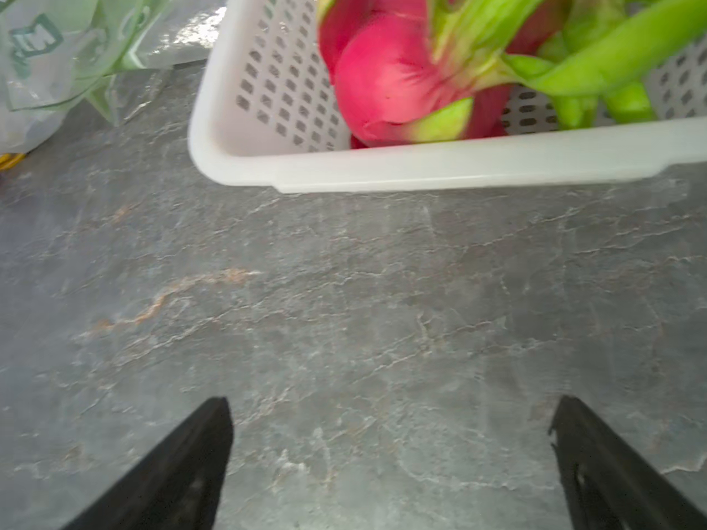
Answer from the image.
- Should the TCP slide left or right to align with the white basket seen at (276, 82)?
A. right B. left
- B.
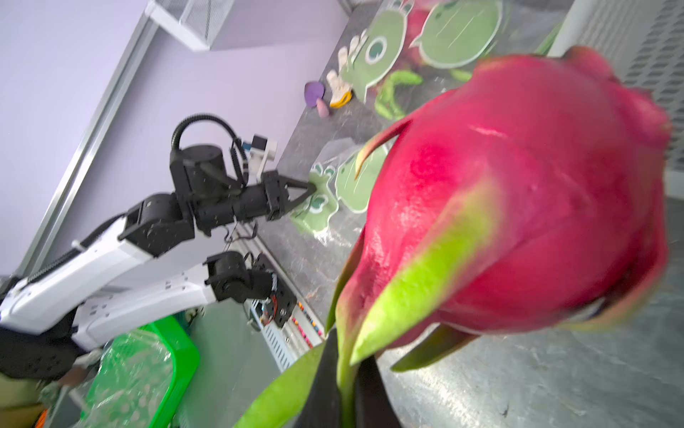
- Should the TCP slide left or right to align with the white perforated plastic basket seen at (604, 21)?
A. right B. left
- A.
